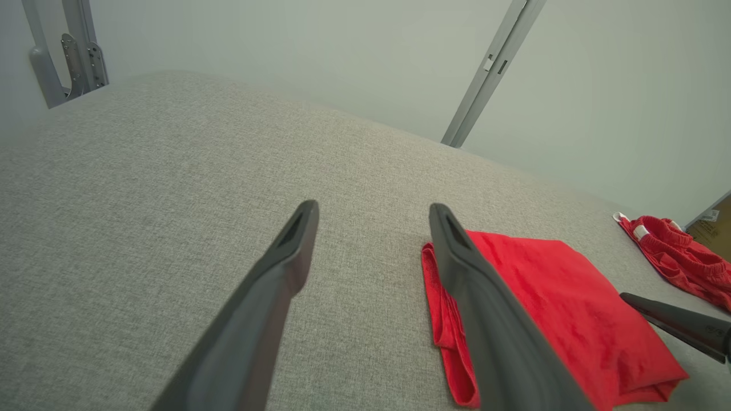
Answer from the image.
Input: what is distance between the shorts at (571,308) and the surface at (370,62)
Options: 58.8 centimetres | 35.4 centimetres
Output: 58.8 centimetres
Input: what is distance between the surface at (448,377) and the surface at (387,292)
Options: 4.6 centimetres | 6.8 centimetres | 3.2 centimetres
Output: 6.8 centimetres
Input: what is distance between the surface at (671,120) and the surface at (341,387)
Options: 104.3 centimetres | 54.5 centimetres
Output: 104.3 centimetres
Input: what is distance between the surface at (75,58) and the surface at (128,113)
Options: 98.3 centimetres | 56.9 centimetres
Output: 56.9 centimetres
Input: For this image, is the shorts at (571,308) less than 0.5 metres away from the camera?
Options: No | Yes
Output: Yes
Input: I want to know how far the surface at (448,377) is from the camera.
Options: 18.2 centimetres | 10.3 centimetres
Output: 18.2 centimetres
